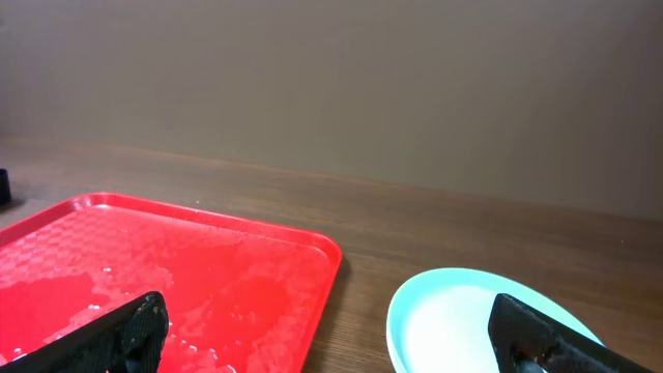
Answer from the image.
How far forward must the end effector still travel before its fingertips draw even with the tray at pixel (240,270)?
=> That'd be 23 centimetres.
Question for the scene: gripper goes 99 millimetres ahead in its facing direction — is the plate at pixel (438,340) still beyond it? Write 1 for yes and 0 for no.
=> 1
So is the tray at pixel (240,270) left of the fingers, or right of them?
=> Should be left.
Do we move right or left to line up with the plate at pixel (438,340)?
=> I'd say right.
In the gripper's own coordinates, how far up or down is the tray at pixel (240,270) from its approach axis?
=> The up/down move of the end effector in its own frame that lines it up with the tray at pixel (240,270) is 17 centimetres down.
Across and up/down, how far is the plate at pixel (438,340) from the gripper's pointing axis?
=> Shift 10 centimetres to the right and 18 centimetres down.
